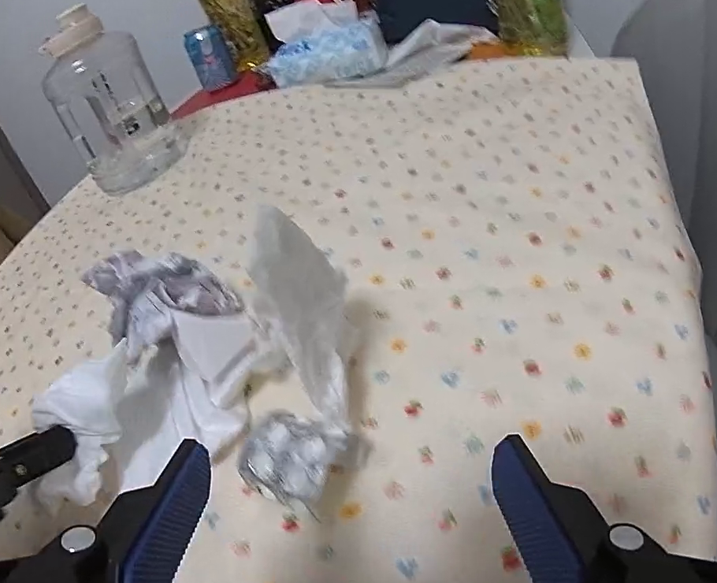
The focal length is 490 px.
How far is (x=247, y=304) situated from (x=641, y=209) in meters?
0.254

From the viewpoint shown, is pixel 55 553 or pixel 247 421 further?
pixel 247 421

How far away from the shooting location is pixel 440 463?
0.608 feet

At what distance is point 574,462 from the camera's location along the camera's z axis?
169mm

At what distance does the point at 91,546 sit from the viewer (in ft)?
0.212

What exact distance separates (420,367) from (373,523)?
0.257 feet

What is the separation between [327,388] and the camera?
0.655 ft

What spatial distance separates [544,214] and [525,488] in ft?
0.747

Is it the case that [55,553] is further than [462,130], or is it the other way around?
[462,130]

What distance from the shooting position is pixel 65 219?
1.700 ft

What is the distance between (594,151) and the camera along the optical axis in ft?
1.055

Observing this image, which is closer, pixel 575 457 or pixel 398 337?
pixel 575 457

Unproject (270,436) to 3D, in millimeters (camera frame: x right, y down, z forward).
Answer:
(-35, 59, 188)

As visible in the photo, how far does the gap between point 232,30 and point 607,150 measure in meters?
0.676

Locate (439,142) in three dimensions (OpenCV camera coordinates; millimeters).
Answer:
(66, -122, 381)

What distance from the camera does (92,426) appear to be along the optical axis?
0.649 ft

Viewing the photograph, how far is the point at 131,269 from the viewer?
0.240 metres

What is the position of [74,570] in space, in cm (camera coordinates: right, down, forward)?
(-4.6, 4.5, 5.9)

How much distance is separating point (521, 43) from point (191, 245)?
0.435 m

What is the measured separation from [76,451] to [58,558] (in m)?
0.165

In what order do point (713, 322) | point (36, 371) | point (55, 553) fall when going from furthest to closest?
point (713, 322), point (36, 371), point (55, 553)

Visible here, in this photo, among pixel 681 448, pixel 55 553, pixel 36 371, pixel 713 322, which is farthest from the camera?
pixel 713 322

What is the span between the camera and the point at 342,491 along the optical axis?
0.187 meters
